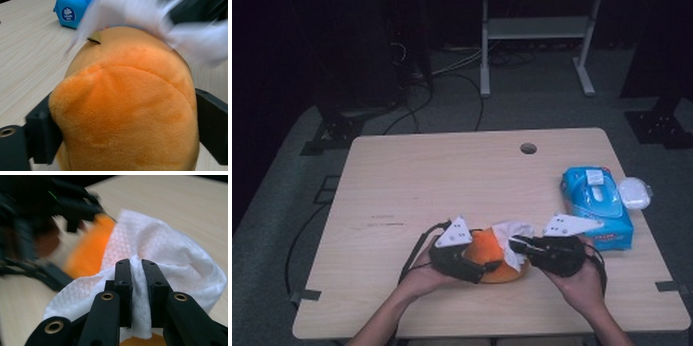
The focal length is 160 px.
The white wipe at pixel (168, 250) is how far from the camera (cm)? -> Close to 11.6 cm.
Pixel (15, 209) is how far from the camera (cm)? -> Close to 13.8 cm.
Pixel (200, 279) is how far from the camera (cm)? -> Close to 10.6 cm.
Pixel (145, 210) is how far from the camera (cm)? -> Close to 37.4 cm.
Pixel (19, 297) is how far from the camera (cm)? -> Close to 24.6 cm.
